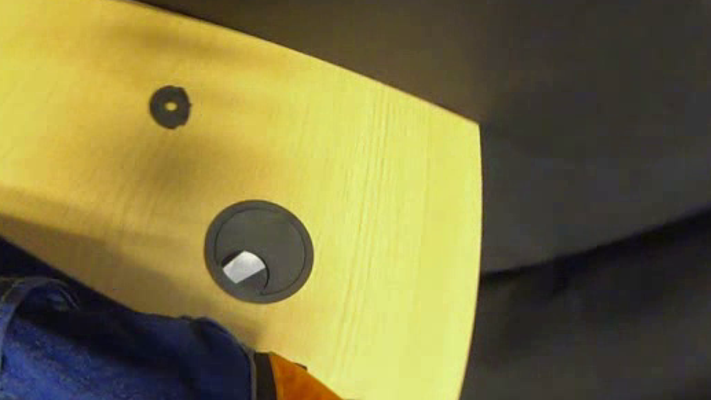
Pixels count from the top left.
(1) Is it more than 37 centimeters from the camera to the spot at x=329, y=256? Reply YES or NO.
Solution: NO
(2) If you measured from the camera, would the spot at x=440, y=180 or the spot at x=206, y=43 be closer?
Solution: Going with the spot at x=206, y=43.
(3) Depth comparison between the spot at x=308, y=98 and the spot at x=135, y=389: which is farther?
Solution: The farther one is the spot at x=308, y=98.
